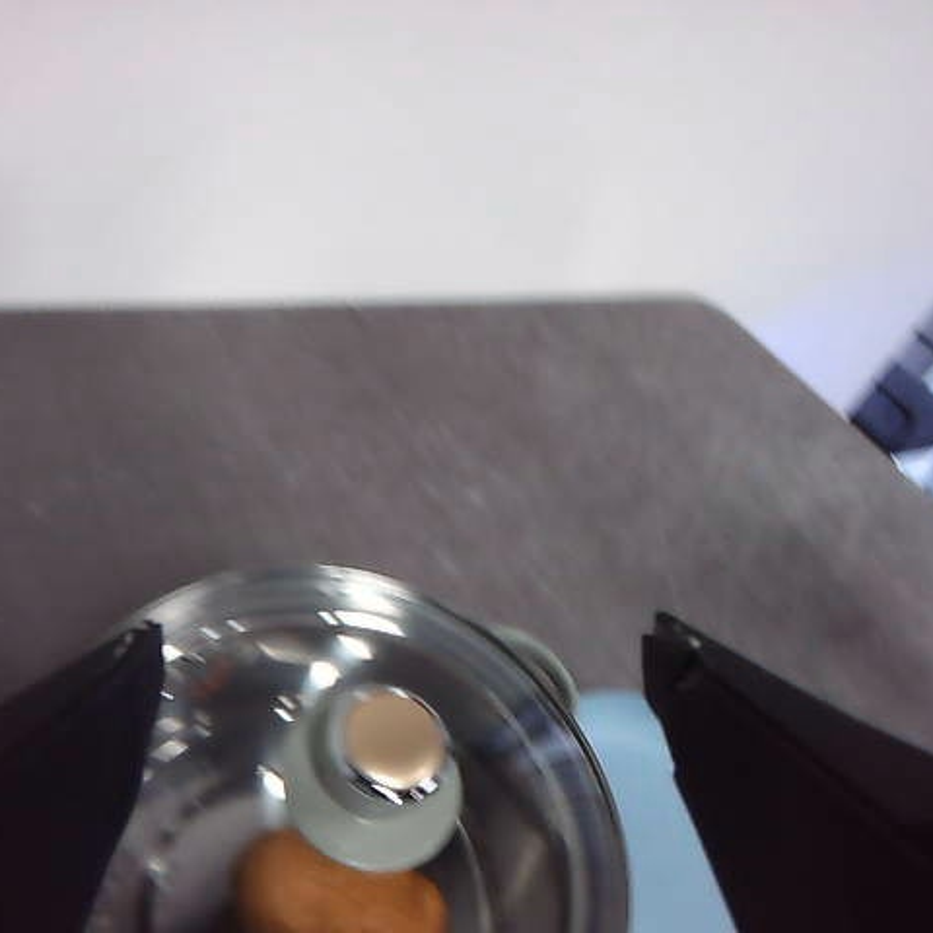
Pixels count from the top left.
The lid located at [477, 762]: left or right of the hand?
I'm going with right.
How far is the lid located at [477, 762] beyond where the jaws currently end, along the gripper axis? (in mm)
Approx. 229 mm.
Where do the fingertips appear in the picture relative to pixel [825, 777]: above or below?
The fingertips appear above pixel [825, 777] in the picture.
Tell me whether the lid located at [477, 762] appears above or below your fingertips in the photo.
The lid located at [477, 762] appears below the fingertips in the photo.
